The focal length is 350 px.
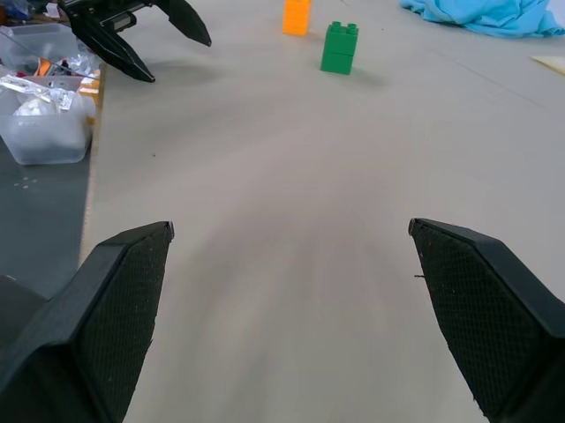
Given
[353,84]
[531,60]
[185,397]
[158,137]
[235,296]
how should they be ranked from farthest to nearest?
[531,60] → [353,84] → [158,137] → [235,296] → [185,397]

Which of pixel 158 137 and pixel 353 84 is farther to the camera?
pixel 353 84

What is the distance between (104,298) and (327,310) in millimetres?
95

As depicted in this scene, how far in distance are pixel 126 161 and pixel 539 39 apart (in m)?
0.693

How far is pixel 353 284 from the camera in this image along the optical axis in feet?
0.484

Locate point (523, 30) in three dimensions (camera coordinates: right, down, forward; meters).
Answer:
(0.397, -0.288, 0.553)

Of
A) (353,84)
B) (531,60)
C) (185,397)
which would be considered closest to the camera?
(185,397)

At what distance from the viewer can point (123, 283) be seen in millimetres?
69

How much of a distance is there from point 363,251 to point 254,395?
8.0 centimetres

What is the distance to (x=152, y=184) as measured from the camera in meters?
0.191

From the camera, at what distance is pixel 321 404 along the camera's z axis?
109mm

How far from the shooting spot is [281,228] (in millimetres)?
171

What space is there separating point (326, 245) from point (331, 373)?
6.1 centimetres

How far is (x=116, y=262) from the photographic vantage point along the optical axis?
0.070 meters

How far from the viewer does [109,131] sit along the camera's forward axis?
22.8 centimetres

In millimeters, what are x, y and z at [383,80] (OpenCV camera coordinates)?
(106, -129, 345)

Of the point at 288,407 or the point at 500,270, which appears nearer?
the point at 500,270

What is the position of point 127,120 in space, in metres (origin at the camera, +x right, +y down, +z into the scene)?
(-0.104, -0.062, 0.242)

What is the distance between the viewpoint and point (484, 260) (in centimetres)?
7.1

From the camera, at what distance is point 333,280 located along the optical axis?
0.149 m

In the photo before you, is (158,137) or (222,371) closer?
(222,371)

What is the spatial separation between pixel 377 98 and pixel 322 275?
0.216 m

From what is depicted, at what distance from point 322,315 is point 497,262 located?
7.8cm
